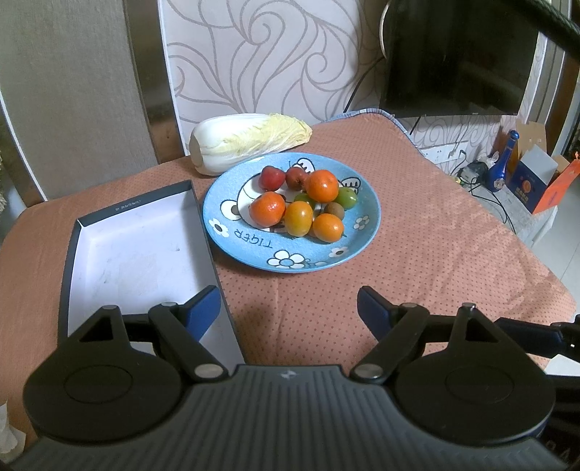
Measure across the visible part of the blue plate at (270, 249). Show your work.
Real span: about 19.4 cm
Edge pixels: (203, 212), (380, 212)
Span in pixels = 380 - 203 = 177 px
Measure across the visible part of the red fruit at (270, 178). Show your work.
Real span: about 2.9 cm
Edge pixels: (260, 175), (282, 183)
Span in pixels = sqrt((282 - 260)^2 + (183 - 175)^2) = 23 px
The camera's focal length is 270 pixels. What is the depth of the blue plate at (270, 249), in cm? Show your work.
Distance = focal length * real span / span in pixels = 270 * 19.4 / 177 = 29.6 cm
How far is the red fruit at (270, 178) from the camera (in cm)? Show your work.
Distance = focal length * real span / span in pixels = 270 * 2.9 / 23 = 34.0 cm
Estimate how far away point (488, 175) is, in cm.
95.3
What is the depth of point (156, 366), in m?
0.058
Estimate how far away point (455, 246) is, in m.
0.289
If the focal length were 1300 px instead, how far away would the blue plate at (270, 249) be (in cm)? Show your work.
Distance = focal length * real span / span in pixels = 1300 * 19.4 / 177 = 142.5 cm
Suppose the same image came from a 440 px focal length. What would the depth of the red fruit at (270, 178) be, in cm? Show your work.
Distance = focal length * real span / span in pixels = 440 * 2.9 / 23 = 55.5 cm
